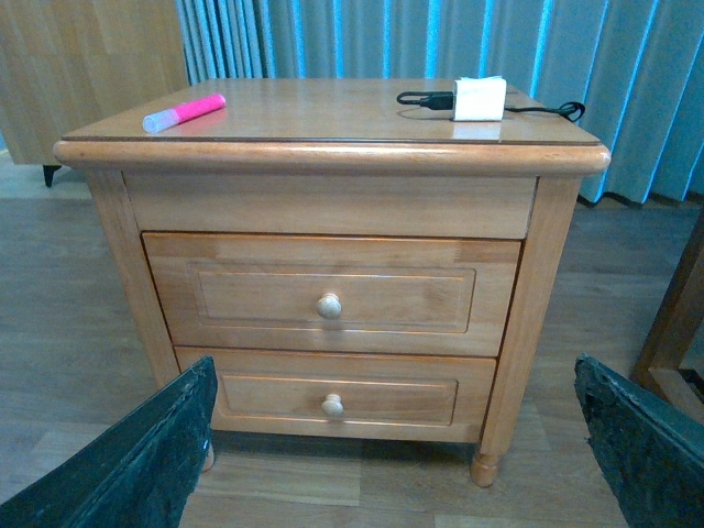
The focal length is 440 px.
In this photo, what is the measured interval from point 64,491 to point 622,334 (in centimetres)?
103.7

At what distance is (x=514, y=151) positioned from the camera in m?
0.36

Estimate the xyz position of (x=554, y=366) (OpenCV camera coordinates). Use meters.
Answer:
(0.381, 0.184, 0.821)

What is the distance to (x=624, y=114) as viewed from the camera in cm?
141.7

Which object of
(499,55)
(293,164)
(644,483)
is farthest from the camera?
(499,55)

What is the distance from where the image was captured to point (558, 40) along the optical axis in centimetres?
132.7

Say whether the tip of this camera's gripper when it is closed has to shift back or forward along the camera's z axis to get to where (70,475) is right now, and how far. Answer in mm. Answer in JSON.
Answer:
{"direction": "back", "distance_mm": 37}

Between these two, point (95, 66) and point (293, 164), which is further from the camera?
point (95, 66)

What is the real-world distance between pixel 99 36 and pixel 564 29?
143.4 centimetres

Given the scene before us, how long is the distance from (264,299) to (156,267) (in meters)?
0.12

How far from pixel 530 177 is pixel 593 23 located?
4.020 feet

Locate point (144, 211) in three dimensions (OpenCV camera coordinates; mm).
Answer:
(-200, -55, 418)

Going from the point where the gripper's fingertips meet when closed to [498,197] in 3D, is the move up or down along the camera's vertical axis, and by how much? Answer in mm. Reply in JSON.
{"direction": "up", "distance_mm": 86}

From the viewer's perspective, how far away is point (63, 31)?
1.37 m

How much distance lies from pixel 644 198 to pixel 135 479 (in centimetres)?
176.9

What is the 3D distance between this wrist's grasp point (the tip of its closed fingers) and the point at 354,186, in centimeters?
30.3

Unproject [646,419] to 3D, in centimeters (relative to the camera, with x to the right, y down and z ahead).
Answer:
(5.2, 2.7, 7.7)

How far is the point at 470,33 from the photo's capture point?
4.416 ft

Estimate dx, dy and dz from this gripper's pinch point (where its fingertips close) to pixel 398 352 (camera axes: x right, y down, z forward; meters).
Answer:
(0.043, 0.070, 0.389)

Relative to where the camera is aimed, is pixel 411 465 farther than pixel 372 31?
No

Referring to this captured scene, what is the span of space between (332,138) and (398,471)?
499 mm

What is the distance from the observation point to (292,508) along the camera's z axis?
0.60 m

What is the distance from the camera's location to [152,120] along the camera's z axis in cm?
39.7

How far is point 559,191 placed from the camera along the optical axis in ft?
1.24

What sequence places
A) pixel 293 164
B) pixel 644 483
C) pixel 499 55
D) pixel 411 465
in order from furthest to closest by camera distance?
pixel 499 55
pixel 411 465
pixel 293 164
pixel 644 483

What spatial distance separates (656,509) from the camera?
7.7 cm

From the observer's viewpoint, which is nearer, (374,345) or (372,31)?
(374,345)
